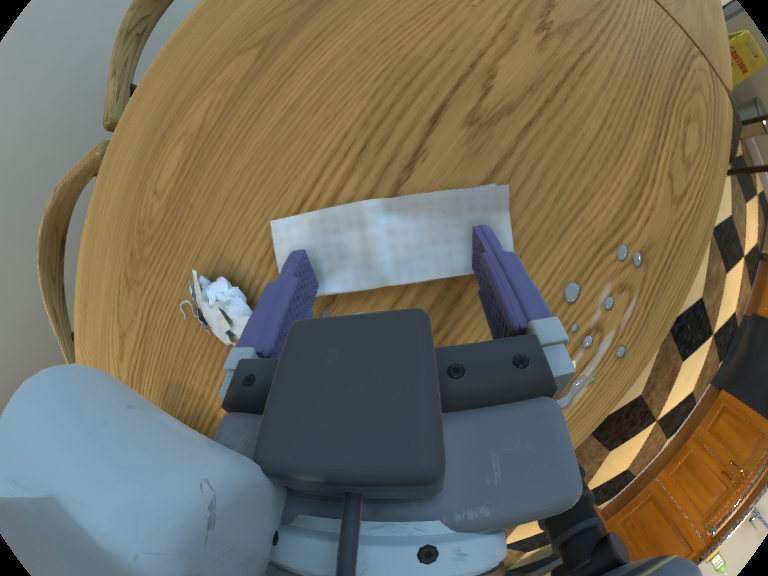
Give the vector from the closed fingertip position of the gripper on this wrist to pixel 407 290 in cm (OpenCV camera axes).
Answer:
(1.1, 2.0, 1.2)

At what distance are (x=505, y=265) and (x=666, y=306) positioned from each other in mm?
199

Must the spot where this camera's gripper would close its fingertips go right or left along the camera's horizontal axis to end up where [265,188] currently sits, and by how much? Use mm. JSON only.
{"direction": "left", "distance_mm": 84}

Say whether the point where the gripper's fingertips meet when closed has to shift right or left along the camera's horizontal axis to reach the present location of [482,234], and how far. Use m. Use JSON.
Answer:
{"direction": "right", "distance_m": 0.047}

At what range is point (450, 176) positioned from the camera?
15.4cm

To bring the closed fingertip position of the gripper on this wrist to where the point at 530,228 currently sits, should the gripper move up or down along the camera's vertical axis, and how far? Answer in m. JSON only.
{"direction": "up", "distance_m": 0.020}

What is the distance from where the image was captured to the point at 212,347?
0.195m

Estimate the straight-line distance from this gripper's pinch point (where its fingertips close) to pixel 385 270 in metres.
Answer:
0.009

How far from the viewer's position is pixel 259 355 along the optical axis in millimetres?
98

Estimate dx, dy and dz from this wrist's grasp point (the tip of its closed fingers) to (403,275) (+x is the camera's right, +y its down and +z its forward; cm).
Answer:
(0.8, 1.1, 0.6)

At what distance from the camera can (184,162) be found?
169 millimetres

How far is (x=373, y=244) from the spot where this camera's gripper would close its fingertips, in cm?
1.2

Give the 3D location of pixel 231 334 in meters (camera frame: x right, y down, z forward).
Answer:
(-0.109, 0.033, 0.173)

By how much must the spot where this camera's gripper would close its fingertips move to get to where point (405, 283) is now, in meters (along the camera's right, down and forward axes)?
(0.009, 0.015, 0.007)

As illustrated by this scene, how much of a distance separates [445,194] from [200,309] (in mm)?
184

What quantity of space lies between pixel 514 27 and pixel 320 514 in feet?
0.926

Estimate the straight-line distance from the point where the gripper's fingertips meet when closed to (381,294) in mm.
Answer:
27

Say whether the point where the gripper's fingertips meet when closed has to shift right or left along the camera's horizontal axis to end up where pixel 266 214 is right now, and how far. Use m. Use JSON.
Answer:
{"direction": "left", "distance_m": 0.083}

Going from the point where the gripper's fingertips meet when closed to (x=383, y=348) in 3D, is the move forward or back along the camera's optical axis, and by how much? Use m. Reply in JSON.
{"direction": "back", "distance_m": 0.108}

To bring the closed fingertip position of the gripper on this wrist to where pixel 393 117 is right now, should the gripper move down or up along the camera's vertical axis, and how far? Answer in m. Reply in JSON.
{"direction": "up", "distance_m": 0.090}
